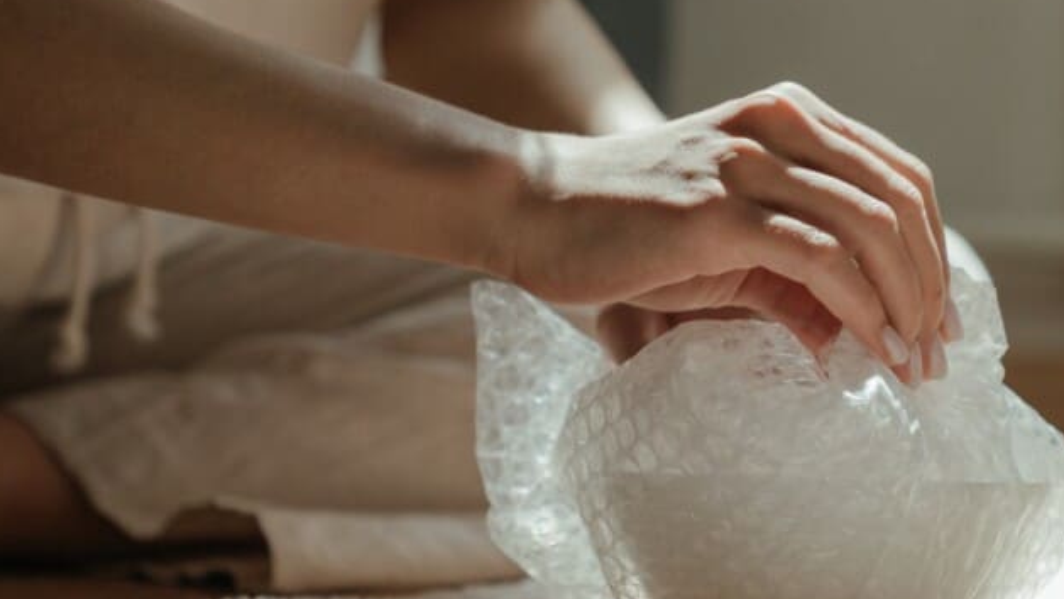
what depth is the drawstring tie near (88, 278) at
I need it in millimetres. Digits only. 1315
